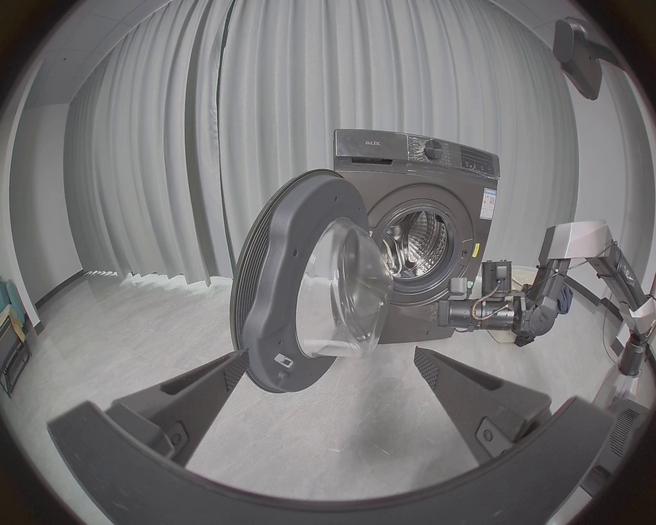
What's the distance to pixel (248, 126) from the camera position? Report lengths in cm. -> The camera is separated from pixel (248, 126) by 85.5 centimeters.
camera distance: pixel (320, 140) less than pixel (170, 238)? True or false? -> True.
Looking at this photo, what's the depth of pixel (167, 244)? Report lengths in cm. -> The distance between the lens and pixel (167, 244) is 106.9 centimeters.
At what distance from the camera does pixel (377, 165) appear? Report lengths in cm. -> Judging by eye, pixel (377, 165) is 47.2 centimeters from the camera.
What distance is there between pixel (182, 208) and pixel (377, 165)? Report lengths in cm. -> The distance separating pixel (182, 208) and pixel (377, 165) is roughly 117.6 centimeters.
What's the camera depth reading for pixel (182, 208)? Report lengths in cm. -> The estimated depth of pixel (182, 208) from the camera is 92.2 centimeters.
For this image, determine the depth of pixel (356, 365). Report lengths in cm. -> In this image, the depth of pixel (356, 365) is roughly 67.5 centimeters.
